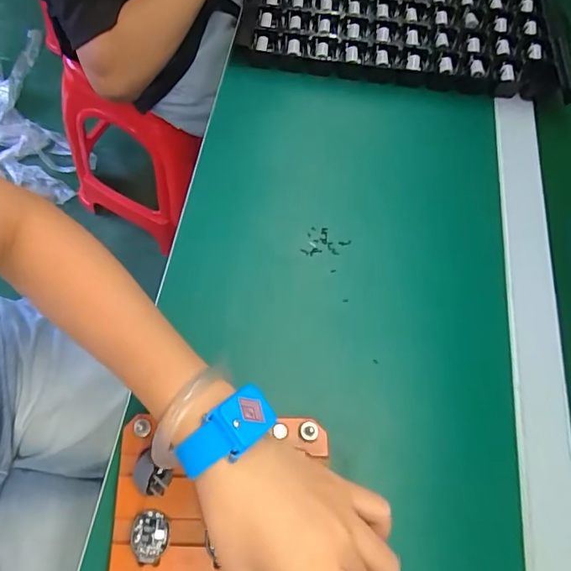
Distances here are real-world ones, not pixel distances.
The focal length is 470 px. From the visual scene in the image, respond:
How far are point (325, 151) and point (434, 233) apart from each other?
0.129m

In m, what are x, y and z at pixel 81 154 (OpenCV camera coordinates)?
(-0.487, -0.314, 1.027)

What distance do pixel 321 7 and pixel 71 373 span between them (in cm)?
49.0

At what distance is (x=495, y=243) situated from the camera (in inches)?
17.42

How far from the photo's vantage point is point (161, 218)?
39.68 inches

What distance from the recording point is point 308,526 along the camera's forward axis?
256 mm

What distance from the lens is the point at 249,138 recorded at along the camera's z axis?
0.459 m

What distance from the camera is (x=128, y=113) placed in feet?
2.582

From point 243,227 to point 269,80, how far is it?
18.0cm

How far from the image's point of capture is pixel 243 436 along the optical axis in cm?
26.1

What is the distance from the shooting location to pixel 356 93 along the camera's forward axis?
0.506m

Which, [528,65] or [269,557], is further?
[528,65]

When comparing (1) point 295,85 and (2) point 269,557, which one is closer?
(2) point 269,557

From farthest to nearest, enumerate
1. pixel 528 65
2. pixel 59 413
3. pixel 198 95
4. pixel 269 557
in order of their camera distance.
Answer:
pixel 198 95 > pixel 528 65 > pixel 59 413 > pixel 269 557

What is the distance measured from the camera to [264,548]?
0.829 ft

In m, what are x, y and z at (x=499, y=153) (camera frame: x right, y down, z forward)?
(0.207, -0.134, 0.487)

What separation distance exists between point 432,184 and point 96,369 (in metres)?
0.382

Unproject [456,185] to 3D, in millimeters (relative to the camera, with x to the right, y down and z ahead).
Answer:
(157, -97, 461)

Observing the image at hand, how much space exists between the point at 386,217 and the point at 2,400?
0.412 meters

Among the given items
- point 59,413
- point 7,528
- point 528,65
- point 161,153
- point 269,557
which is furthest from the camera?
point 161,153

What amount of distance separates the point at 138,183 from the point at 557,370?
3.564ft

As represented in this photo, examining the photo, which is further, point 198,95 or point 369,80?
point 198,95

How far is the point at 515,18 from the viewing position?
539mm
